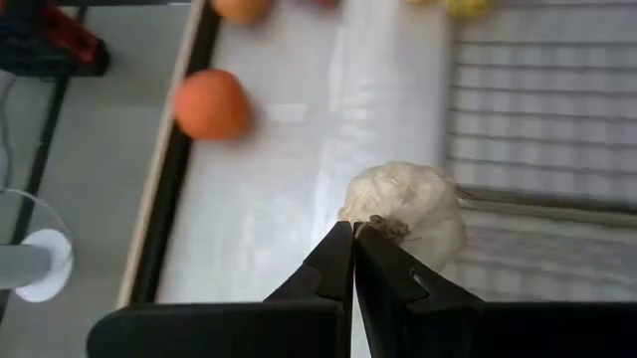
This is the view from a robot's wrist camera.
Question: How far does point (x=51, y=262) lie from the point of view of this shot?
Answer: 1.36 m

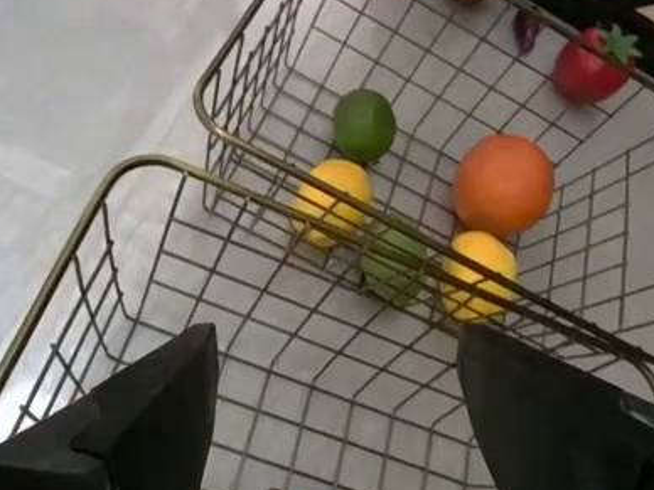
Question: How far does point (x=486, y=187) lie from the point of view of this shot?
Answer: 0.41 m

